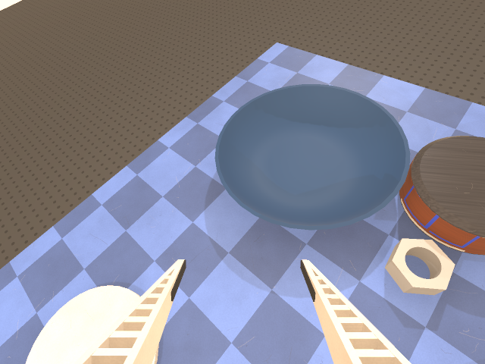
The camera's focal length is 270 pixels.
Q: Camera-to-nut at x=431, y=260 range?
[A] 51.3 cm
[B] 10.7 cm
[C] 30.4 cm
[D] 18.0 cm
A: [D] 18.0 cm
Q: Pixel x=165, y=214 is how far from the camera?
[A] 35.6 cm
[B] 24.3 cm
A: [B] 24.3 cm
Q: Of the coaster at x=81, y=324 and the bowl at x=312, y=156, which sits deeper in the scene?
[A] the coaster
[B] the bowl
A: [B] the bowl
